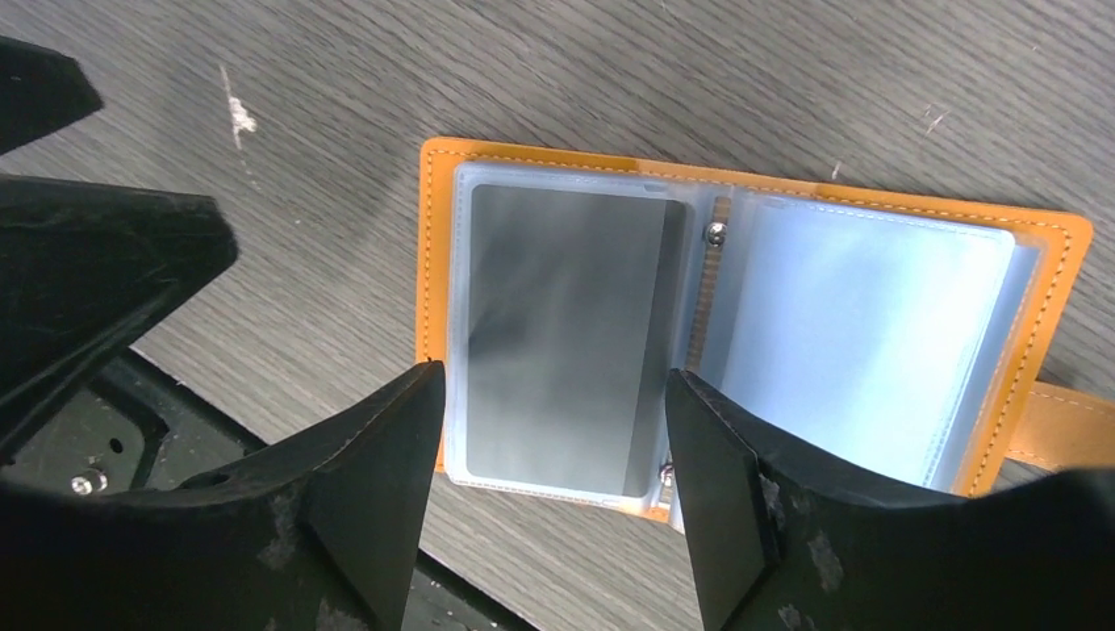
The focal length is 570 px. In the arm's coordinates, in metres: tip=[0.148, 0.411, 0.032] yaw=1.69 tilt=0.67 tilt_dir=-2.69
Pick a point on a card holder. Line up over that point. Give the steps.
Card holder: at (857, 309)
Going straight down, the gripper lands at: (556, 372)
Gap right in the picture ≈ 0.073 m
Gap up in the picture ≈ 0.022 m
Picture right, in the arm's axes = (cos(yaw), sin(yaw)) = (cos(1.69), sin(1.69)) = (-0.119, 0.993)
Picture up, in the arm's axes = (-sin(yaw), cos(yaw)) = (-0.993, -0.119)
Move = gap right × picture right + gap up × picture up = 0.073 × (-0.119, 0.993) + 0.022 × (-0.993, -0.119) = (-0.031, 0.070) m
New position = tip + move = (0.148, 0.411) + (-0.031, 0.070) = (0.117, 0.481) m
Length of the move = √((-0.031)² + 0.070²) = 0.077 m
Already lined up (within 0.02 m)? 0.077 ≥ 0.02, so no
